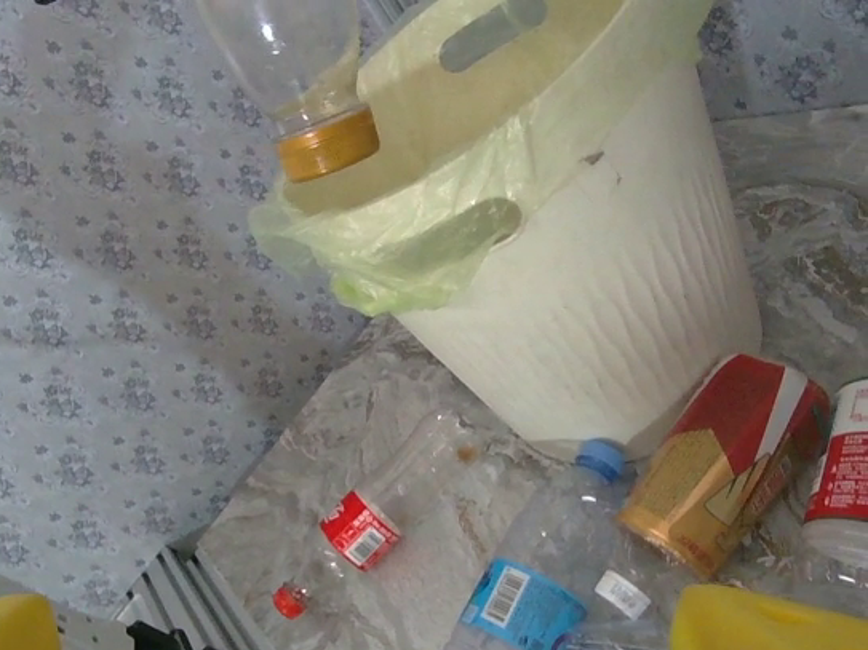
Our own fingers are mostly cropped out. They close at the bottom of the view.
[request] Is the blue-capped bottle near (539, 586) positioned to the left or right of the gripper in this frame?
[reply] Right, as far as I can tell.
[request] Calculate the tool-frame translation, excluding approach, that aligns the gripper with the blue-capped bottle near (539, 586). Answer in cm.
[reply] Move 11.4 centimetres right and 21.1 centimetres down.
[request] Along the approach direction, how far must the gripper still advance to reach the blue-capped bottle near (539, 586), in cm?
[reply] 23.0 centimetres ahead.
